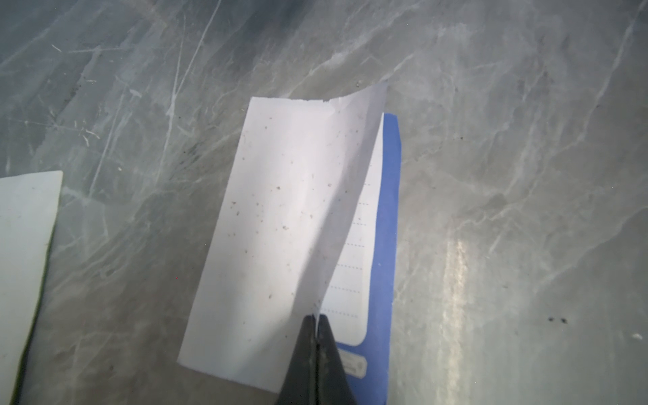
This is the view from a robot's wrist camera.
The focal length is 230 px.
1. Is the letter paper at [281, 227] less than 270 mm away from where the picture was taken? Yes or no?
yes
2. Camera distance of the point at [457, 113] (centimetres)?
Roughly 12.1 cm.
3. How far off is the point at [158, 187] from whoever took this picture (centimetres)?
It's about 12.3 cm away.
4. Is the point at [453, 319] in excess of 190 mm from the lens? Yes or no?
no
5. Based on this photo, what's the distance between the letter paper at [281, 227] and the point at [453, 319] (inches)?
About 3.3 in apart.
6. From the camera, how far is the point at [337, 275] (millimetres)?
About 102 mm.
